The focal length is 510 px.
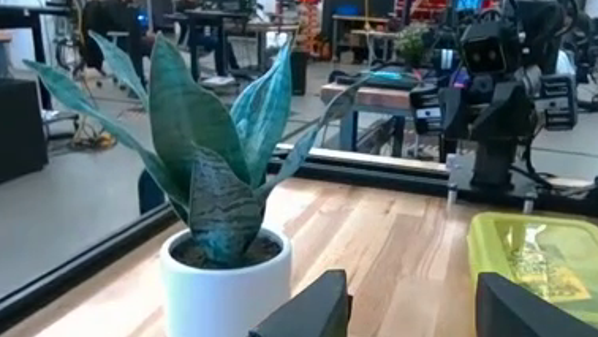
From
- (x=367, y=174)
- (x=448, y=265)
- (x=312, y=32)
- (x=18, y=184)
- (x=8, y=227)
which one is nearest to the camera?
(x=448, y=265)

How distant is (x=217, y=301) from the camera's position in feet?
1.188

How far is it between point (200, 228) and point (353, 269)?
0.203 meters

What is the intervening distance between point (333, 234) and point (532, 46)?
0.312m

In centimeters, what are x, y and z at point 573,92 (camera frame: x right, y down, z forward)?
(30.1, -8.5, 53.1)

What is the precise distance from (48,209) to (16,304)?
8.518 ft

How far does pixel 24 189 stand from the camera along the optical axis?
10.183 ft

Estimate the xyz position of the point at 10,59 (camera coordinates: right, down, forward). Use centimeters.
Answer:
(-191.3, -72.2, 380.8)

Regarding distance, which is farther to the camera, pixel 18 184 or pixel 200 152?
pixel 18 184

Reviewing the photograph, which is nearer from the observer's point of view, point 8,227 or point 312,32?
point 8,227

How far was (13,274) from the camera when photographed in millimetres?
2143

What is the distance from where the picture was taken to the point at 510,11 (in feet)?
1.843

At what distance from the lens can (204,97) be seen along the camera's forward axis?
0.992ft

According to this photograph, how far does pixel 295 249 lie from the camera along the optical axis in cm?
56.3

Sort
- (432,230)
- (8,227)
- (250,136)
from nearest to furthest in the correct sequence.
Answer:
1. (250,136)
2. (432,230)
3. (8,227)

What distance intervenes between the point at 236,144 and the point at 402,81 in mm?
1570

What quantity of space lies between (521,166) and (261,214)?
46.4cm

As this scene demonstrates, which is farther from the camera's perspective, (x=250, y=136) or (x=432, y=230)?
(x=432, y=230)

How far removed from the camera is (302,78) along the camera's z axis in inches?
174.47

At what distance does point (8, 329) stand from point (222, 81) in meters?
4.520

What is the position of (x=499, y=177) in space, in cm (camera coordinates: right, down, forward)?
(28.2, 1.2, 69.3)

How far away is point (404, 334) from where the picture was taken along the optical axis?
40.6cm

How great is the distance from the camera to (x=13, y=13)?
12.047ft
